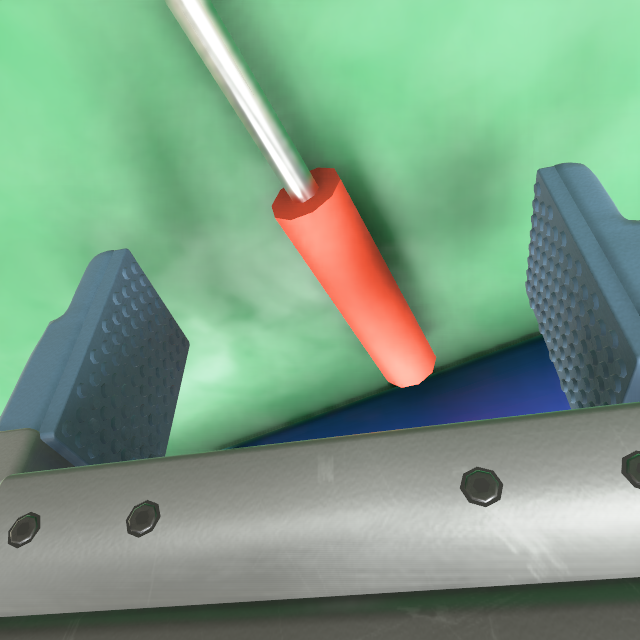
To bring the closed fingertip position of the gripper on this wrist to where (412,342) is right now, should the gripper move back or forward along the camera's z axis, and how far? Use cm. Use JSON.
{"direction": "forward", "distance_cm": 3.4}

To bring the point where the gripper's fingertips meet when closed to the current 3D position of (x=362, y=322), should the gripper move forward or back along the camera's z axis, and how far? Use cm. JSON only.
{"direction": "forward", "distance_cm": 2.3}

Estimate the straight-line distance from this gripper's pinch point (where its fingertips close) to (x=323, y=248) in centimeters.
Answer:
0.7

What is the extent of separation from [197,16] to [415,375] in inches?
4.78

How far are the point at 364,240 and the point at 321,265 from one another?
1.3 centimetres

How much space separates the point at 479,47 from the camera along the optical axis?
11.5 centimetres

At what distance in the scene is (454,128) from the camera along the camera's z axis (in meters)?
0.13

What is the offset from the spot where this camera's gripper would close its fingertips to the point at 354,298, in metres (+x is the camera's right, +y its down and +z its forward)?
(0.006, 0.007, 0.016)

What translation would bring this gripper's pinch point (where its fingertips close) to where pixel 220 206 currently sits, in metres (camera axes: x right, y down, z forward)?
(-0.032, -0.020, 0.016)

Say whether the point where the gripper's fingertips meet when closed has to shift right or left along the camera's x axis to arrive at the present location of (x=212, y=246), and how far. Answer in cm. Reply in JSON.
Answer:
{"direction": "left", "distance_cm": 3.7}

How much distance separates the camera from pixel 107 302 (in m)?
0.11

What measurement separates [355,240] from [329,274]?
1.2cm

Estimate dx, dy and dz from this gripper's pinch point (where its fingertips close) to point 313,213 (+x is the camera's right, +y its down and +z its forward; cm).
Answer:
(-0.5, -1.3, -0.6)

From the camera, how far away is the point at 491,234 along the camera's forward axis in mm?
154

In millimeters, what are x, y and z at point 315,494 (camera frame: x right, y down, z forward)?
(-1, 22, 64)

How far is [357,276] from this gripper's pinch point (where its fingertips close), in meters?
0.01

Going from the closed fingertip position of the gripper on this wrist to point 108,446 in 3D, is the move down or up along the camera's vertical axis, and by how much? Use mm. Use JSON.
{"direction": "down", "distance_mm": 39}

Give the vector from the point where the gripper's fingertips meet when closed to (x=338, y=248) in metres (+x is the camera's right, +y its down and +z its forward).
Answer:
(0.001, -0.006, 0.002)

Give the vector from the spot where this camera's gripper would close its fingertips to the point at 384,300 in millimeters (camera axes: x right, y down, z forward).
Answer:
(15, 7, 19)

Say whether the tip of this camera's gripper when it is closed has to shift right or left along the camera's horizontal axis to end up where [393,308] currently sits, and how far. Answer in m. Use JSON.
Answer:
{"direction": "right", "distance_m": 0.018}
